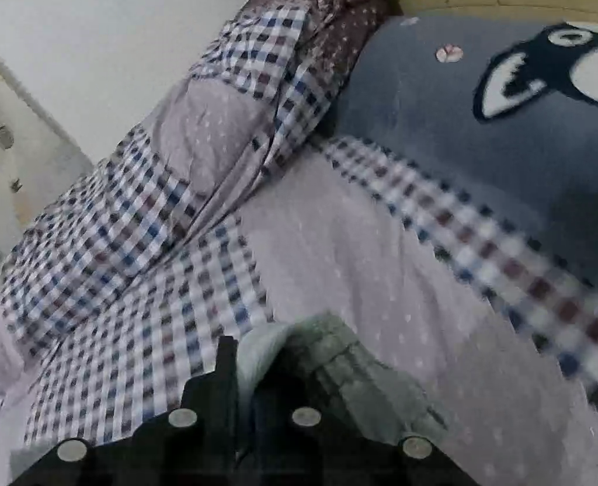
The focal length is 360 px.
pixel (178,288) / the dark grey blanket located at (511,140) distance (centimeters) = 64
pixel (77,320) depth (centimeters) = 81
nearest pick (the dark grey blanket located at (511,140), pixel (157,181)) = dark grey blanket located at (511,140)
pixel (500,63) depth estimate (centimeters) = 40
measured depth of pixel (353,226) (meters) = 0.60
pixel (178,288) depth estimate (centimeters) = 70
